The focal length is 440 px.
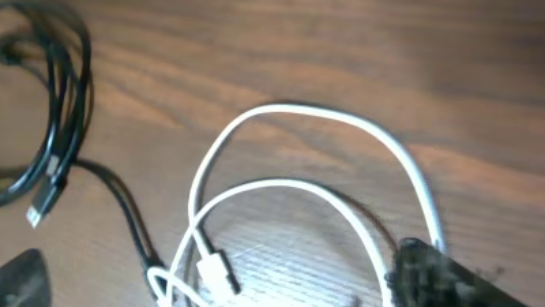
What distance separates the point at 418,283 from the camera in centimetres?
9.9

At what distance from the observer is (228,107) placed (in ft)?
0.850

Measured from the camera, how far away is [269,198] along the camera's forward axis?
0.248m

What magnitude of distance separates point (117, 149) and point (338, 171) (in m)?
0.145

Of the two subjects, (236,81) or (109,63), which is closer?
(236,81)

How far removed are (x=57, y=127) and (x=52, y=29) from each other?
8.0 cm

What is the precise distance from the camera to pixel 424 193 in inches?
8.73

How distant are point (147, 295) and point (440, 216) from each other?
173mm

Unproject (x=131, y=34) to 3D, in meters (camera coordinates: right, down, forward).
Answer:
(-0.095, -0.080, 0.285)

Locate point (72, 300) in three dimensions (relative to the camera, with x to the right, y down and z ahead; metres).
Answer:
(-0.136, 0.101, 0.289)

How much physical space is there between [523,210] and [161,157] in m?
0.190

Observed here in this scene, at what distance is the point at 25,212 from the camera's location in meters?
0.310

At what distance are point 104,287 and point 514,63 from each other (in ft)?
0.860

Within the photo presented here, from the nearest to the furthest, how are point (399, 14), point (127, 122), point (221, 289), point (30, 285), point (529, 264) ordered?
point (30, 285) < point (529, 264) < point (399, 14) < point (221, 289) < point (127, 122)

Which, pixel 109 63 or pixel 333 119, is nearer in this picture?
pixel 333 119

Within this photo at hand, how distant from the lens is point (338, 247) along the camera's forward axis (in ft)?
0.770

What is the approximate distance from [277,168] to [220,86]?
6.0 centimetres

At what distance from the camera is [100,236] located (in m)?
0.285

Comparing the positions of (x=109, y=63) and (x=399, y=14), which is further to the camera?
(x=109, y=63)

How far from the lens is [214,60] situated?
26.4cm

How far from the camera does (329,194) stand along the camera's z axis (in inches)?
9.32

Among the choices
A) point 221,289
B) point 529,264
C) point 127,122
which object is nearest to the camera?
point 529,264

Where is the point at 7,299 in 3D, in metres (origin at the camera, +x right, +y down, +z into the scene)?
(-0.051, 0.028, 0.079)
